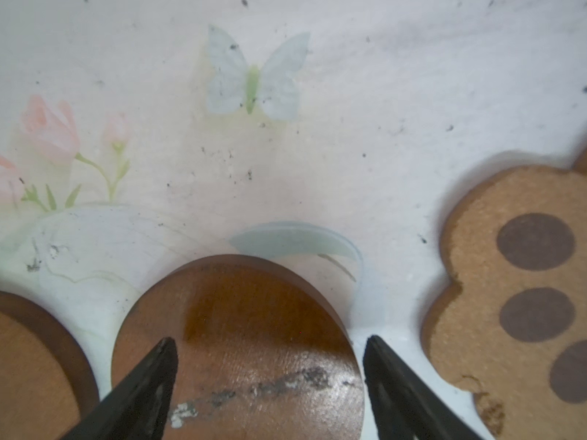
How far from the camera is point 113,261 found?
0.109 meters

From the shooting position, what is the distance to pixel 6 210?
4.20 inches

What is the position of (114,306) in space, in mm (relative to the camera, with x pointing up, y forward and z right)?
(-39, 112, -86)

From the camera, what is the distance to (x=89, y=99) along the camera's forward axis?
0.098m

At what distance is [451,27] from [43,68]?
16.6 cm

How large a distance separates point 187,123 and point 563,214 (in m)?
0.143

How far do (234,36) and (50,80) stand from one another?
8.4cm

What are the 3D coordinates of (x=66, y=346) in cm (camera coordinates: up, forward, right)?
(-5.6, 11.0, -10.8)

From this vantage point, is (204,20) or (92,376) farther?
(92,376)

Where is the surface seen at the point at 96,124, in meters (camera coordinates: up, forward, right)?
(0.039, 0.100, -0.086)

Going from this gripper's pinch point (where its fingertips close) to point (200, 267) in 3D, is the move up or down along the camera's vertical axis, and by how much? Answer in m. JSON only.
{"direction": "up", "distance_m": 0.030}

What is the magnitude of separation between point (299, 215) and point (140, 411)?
0.079 metres

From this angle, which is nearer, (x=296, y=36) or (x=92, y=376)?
(x=296, y=36)

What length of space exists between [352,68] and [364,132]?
0.023 metres

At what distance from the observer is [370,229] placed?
0.340ft

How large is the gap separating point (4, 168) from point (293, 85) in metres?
0.139

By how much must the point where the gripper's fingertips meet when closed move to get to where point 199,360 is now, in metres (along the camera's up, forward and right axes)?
(-0.007, 0.007, -0.030)

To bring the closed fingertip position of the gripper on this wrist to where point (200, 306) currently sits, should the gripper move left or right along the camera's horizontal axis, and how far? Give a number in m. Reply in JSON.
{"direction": "left", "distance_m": 0.029}

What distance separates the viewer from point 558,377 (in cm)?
10.4

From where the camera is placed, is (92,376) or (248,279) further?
(92,376)

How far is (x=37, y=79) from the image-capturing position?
9.7 cm

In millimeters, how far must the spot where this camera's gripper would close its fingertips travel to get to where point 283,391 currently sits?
19

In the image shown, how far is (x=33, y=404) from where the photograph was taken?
0.354 ft

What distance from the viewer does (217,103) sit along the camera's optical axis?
9.7cm

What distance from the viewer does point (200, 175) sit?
0.335 feet
